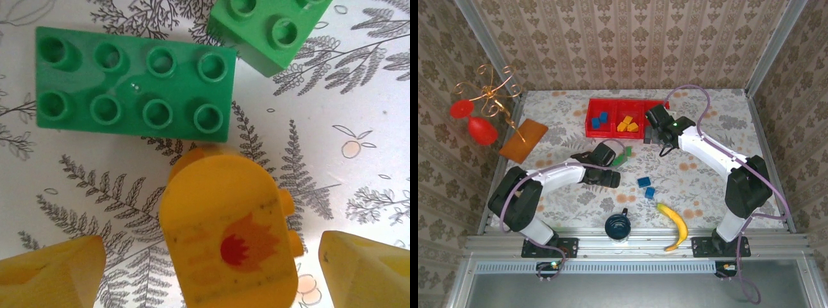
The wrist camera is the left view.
- Identify the one closer to the camera: pixel (320, 177) or the square green four-stud brick at (269, 32).
- the square green four-stud brick at (269, 32)
- which is deeper the long green eight-stud brick at (131, 83) or pixel (352, 118)
- pixel (352, 118)
- Quick one: depth of pixel (28, 105)?
- 97 millimeters
